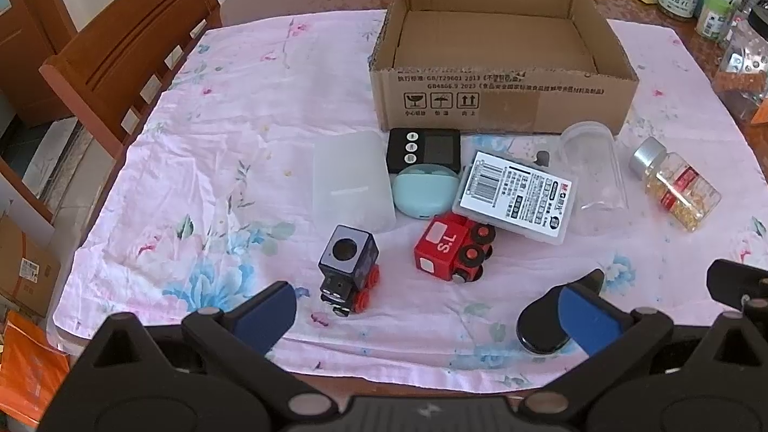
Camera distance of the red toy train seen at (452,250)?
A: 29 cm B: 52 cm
A

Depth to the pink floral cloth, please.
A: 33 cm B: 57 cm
A

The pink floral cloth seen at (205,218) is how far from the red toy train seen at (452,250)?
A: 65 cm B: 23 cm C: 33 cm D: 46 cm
B

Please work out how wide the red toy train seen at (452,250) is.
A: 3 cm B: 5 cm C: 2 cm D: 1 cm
B

